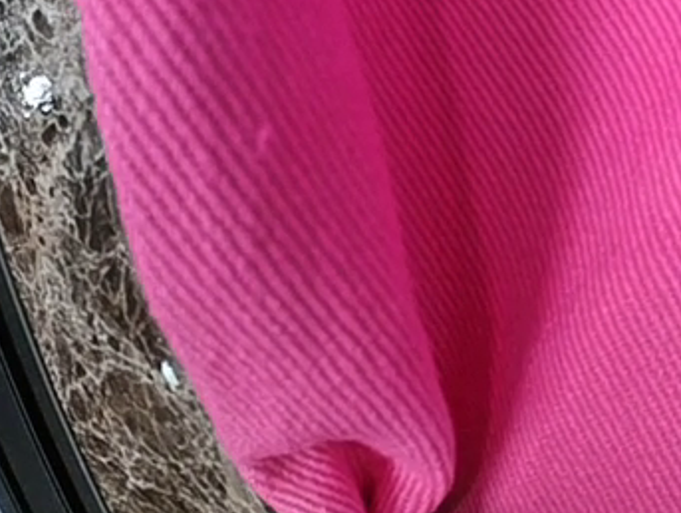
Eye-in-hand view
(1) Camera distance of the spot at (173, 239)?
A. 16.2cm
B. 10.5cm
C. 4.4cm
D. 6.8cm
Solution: D
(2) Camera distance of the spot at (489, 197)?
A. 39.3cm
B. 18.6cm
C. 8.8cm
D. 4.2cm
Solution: C
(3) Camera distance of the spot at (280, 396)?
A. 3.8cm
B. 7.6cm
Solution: B
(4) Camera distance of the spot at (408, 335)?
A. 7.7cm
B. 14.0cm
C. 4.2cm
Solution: A
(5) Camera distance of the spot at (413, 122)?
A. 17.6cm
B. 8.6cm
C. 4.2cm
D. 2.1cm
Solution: B
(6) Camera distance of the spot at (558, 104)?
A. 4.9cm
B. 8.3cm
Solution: B
